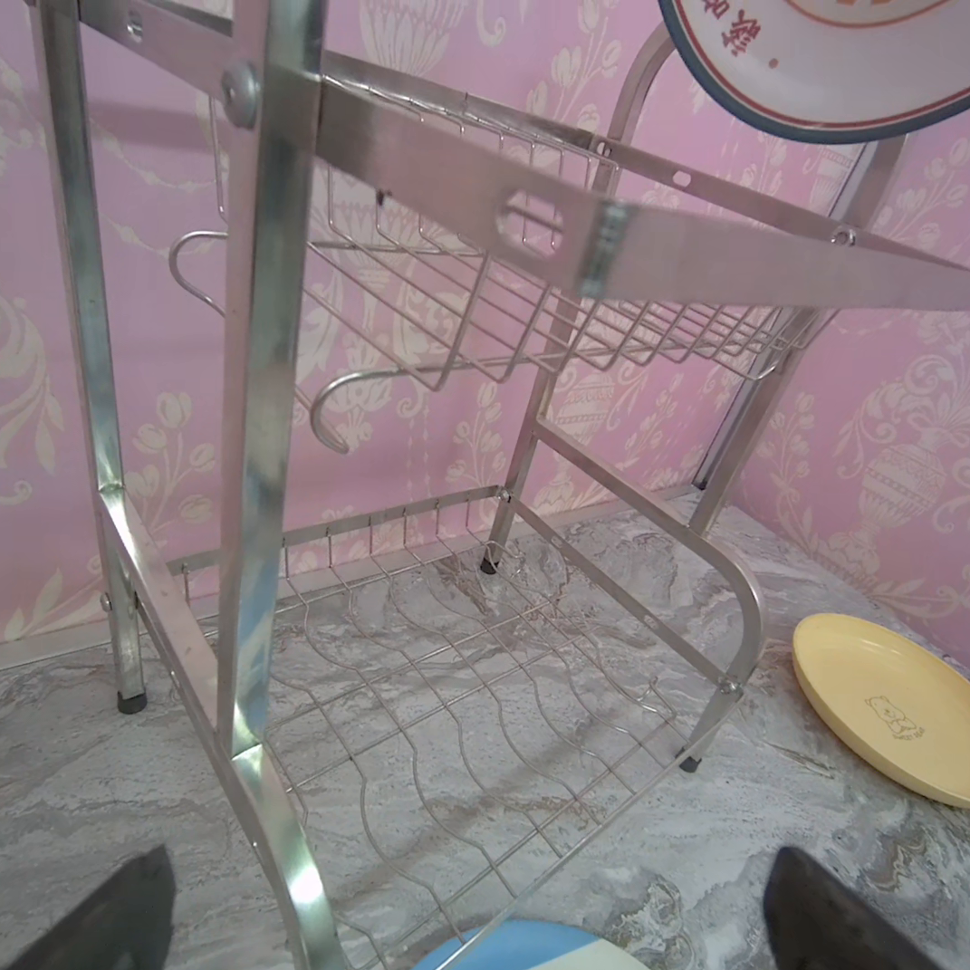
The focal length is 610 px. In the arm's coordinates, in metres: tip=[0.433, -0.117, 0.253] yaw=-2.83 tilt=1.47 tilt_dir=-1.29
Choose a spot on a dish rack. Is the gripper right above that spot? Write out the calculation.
Dish rack: at (430, 730)
Where the gripper would land: below the image
Offset right in the image ~ 0.036 m
Offset up in the image ~ 0.233 m
Image right, in the arm's axes = (cos(yaw), sin(yaw)) = (cos(-2.83), sin(-2.83)) = (-0.952, -0.307)
Image up, in the arm's axes = (-sin(yaw), cos(yaw)) = (0.307, -0.952)
Move = offset right * image right + offset up * image up = 0.036 * (-0.952, -0.307) + 0.233 * (0.307, -0.952) = (0.037, -0.233) m
Target = tip + move = (0.433, -0.117) + (0.037, -0.233) = (0.470, -0.350) m
Distance to move = sqrt(0.037**2 + (-0.233)**2) = 0.236 m
Lined up (within 0.02 m)? 0.236 >= 0.02, so no
